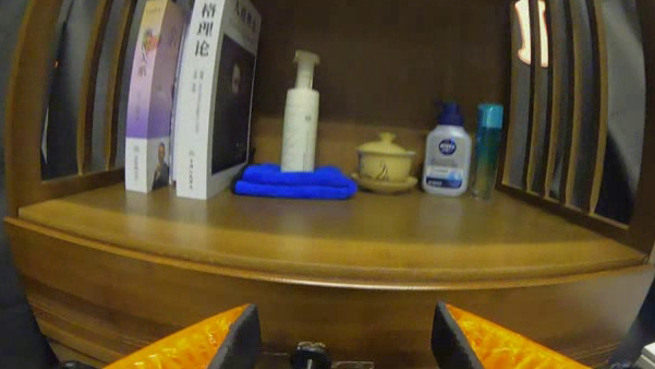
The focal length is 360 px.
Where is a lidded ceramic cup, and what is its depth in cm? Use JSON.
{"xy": [387, 163], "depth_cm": 43.1}
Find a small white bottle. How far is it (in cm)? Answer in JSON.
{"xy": [446, 153], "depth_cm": 45.3}
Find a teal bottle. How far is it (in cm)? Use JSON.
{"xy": [487, 146], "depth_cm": 44.1}
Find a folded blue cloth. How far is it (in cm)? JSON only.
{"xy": [294, 180], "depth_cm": 38.4}
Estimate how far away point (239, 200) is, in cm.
34.4
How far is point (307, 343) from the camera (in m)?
0.190
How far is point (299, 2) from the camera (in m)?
0.511
